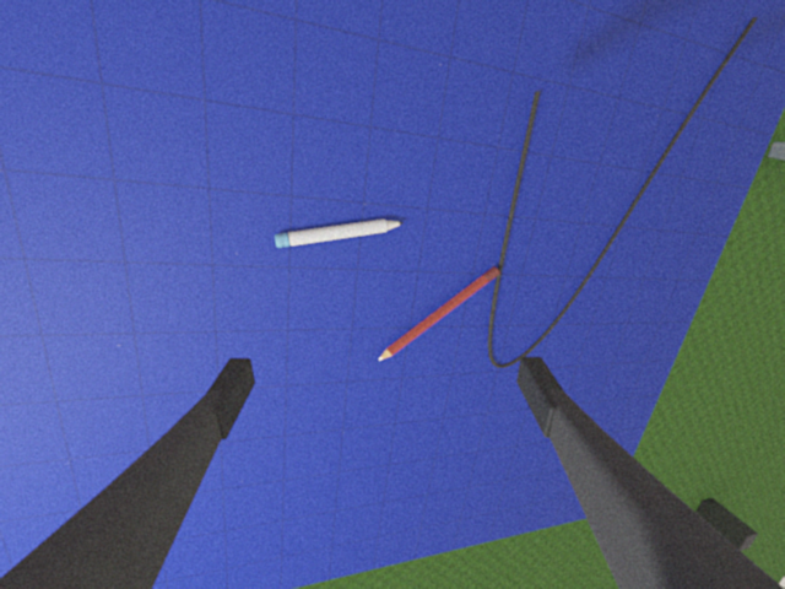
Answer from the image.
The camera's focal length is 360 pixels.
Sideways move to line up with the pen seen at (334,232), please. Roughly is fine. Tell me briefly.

Estimate: 42 millimetres to the left.

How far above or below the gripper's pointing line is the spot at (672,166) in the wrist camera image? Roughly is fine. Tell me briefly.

Approximately 33 millimetres up.

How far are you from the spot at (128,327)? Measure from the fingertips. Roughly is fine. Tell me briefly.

260 millimetres, roughly.

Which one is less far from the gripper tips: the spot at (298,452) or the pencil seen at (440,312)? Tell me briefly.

Nearer: the pencil seen at (440,312)

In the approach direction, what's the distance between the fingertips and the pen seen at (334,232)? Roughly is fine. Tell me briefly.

Around 190 millimetres to go.

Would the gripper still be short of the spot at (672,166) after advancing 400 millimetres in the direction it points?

no

